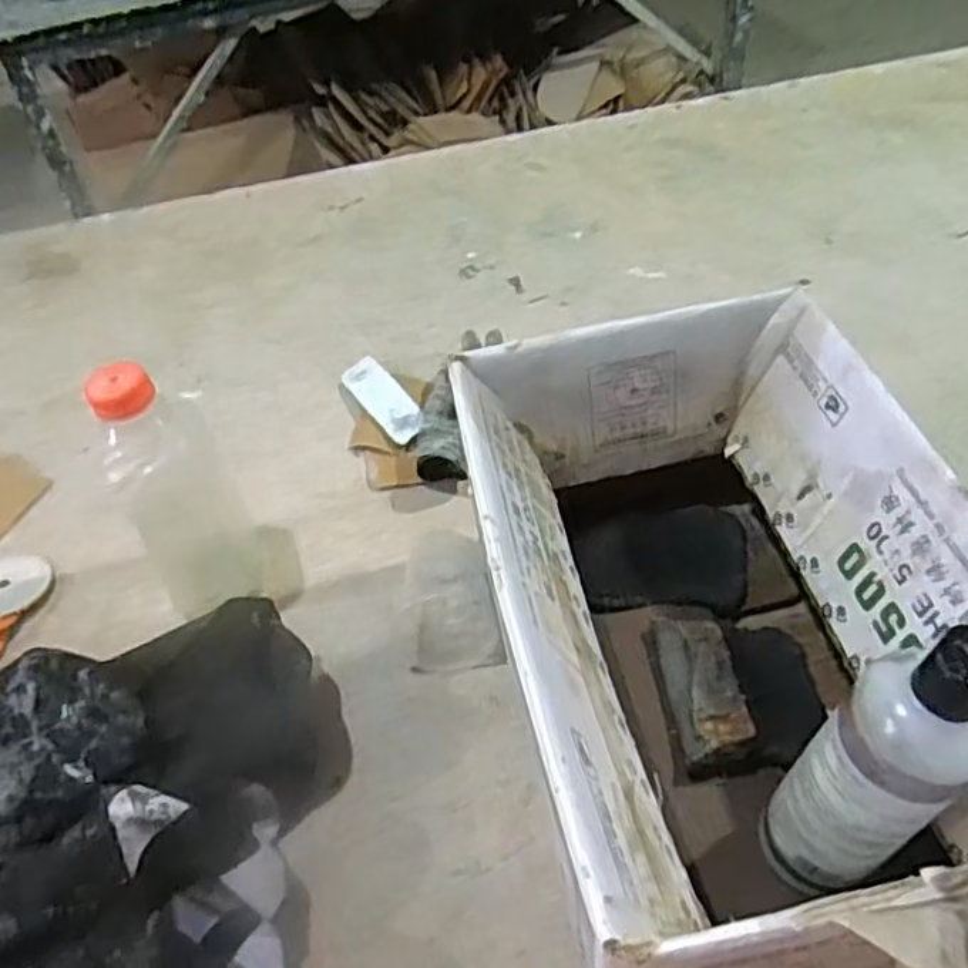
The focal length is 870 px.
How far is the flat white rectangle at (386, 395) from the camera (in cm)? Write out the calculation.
Edge pixels: (346, 369), (418, 434)
True size ≈ 9.2 cm
Size in the image = sqrt((418 - 346)^2 + (434 - 369)^2) = 97 px
Depth = focal length * true size / size in the image = 870 * 9.2 / 97 = 82.5 cm
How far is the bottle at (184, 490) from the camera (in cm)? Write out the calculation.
Edge pixels: (113, 362), (226, 602)
True size ≈ 19.4 cm
Size in the image = sqrt((226 - 113)^2 + (602 - 362)^2) = 265 px
Depth = focal length * true size / size in the image = 870 * 19.4 / 265 = 63.7 cm
